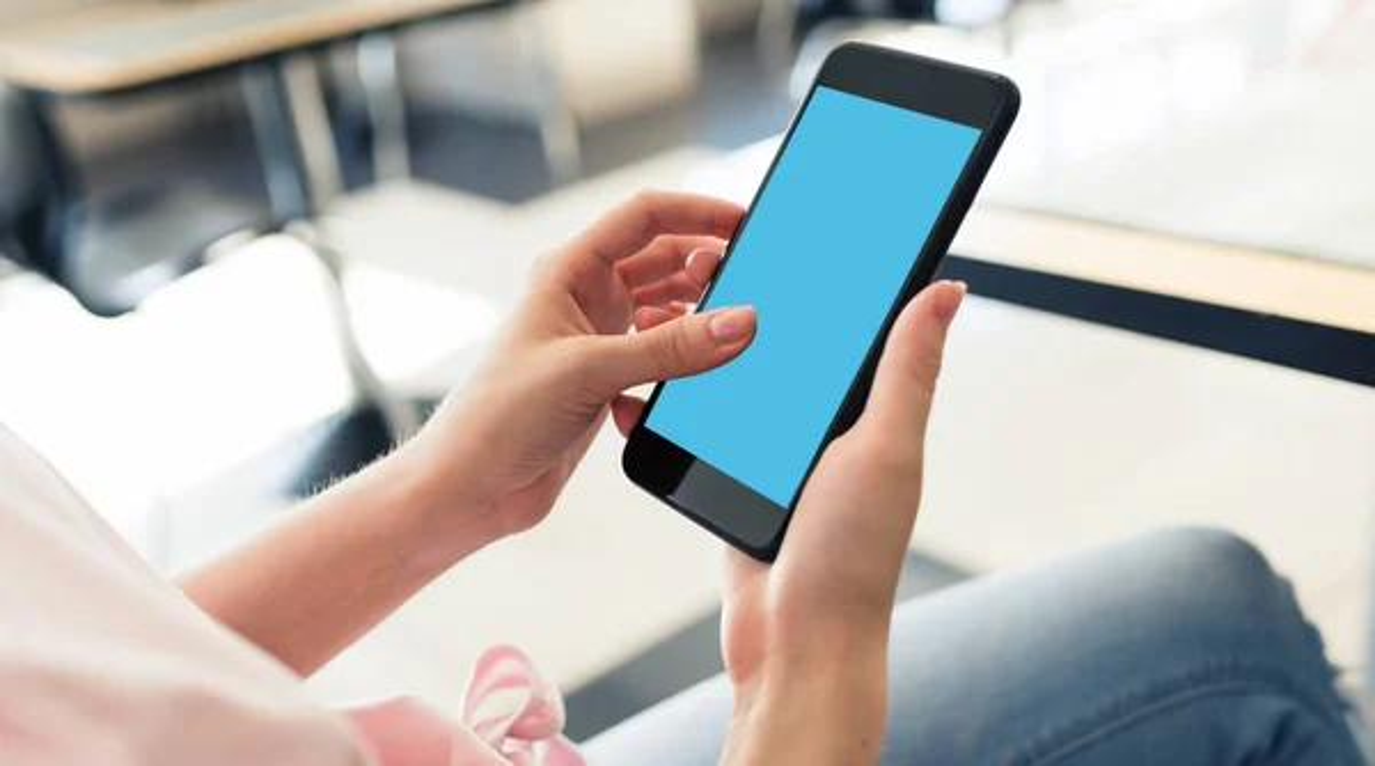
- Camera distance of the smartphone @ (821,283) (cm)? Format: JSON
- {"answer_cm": 54.0}
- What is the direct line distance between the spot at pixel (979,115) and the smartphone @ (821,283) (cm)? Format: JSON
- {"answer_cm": 6.3}
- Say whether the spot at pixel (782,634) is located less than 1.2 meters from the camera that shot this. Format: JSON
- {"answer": true}
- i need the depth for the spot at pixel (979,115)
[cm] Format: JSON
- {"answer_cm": 52.1}
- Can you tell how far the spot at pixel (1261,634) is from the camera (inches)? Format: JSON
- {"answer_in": 22.2}
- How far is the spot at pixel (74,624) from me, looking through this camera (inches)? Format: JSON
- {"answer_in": 14.8}
